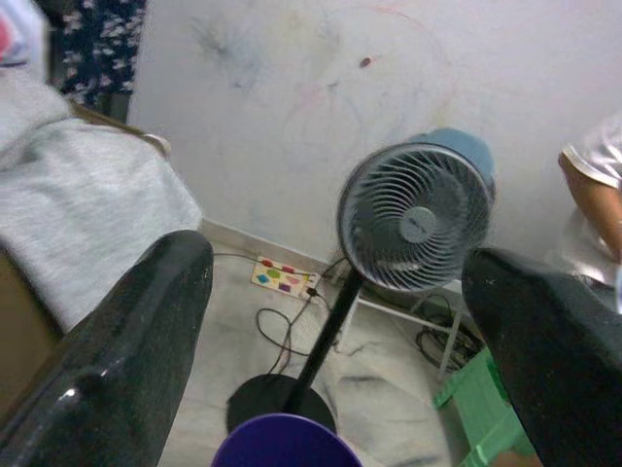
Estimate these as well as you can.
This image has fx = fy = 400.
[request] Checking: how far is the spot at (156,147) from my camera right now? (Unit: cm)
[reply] About 42.6 centimetres
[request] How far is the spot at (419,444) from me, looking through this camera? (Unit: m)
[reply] About 1.115 metres
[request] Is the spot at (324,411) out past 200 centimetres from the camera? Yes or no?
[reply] No
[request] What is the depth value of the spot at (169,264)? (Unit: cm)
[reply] About 7.8 centimetres
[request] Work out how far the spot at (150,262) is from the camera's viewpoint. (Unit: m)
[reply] About 0.077 metres
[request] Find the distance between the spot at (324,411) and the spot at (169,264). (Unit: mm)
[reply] About 1078 millimetres
